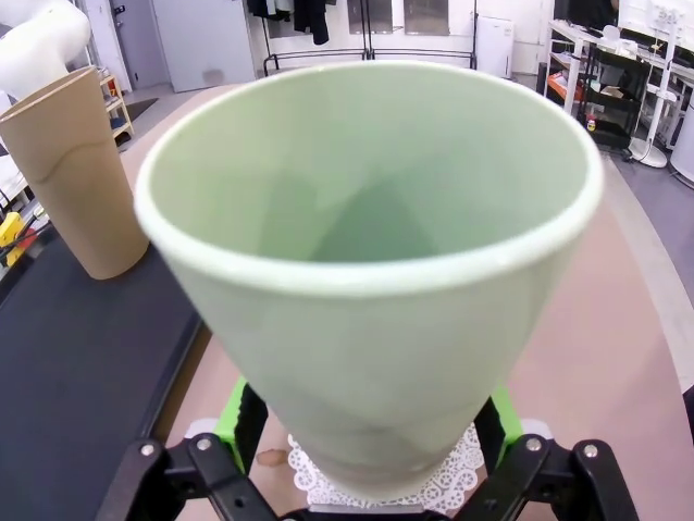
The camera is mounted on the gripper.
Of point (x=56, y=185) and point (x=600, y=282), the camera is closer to point (x=56, y=185).
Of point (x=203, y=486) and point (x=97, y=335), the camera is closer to point (x=203, y=486).
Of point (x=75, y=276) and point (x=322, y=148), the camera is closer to point (x=322, y=148).
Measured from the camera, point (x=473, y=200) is 10 cm away.
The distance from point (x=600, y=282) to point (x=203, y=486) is 27 cm.
